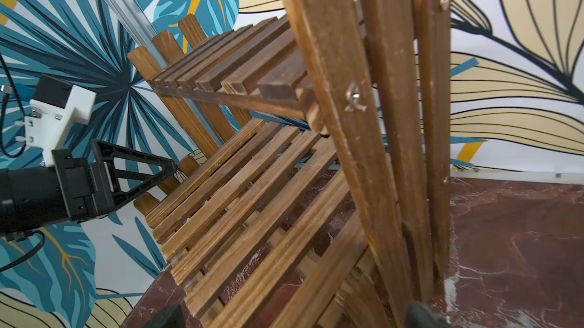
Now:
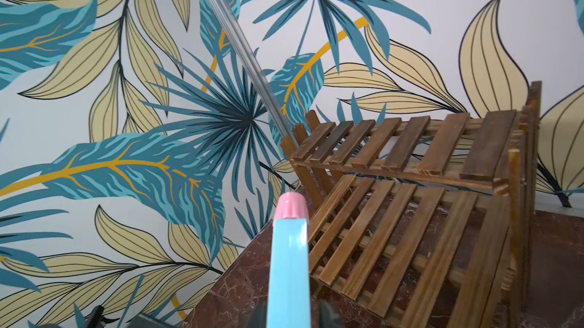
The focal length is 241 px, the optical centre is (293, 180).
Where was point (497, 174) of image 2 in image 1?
moved
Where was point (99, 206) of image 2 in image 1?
out of view
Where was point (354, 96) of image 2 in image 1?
hidden
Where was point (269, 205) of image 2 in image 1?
hidden
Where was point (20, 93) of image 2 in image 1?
out of view
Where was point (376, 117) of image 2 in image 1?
hidden
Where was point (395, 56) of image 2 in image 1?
out of view
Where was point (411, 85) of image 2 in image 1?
out of view
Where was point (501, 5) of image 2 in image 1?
out of view
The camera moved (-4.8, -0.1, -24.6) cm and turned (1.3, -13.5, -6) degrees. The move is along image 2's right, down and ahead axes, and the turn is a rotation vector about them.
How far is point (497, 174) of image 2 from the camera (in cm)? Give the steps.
In image 1: it moved, so can't triangulate
Depth by eye ~ 20.6 cm
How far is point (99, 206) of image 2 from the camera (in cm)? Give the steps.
In image 1: out of view, so can't triangulate
Depth by eye ~ 55.0 cm
